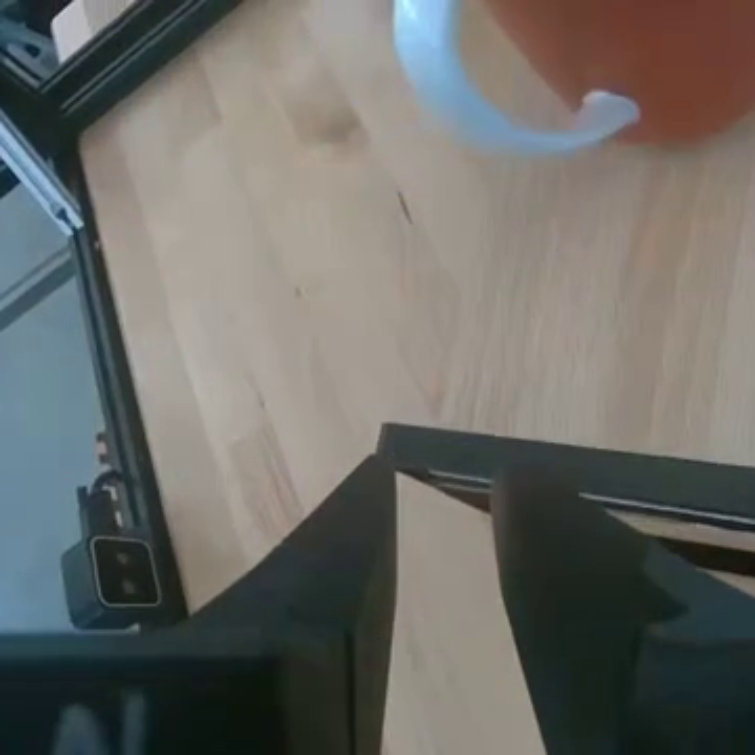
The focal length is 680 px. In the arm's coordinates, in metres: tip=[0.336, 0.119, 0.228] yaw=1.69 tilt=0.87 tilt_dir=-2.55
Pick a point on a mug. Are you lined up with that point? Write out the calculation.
Mug: pixel (726, 51)
Spot straight below the gripper: (666, 597)
Gap right in the picture: about 0.057 m
Gap up in the picture: about 0.123 m
Picture right, in the arm's axes = (cos(yaw), sin(yaw)) = (cos(1.69), sin(1.69)) = (-0.119, 0.993)
Picture up, in the arm's axes = (-sin(yaw), cos(yaw)) = (-0.993, -0.119)
Move = gap right * picture right + gap up * picture up = 0.057 * (-0.119, 0.993) + 0.123 * (-0.993, -0.119) = (-0.129, 0.042) m
New position = tip + move = (0.336, 0.119) + (-0.129, 0.042) = (0.207, 0.161) m
Length of the move = sqrt((-0.129)^2 + 0.042^2) = 0.136 m
Lined up (within 0.02 m)? 0.136 >= 0.02, so no
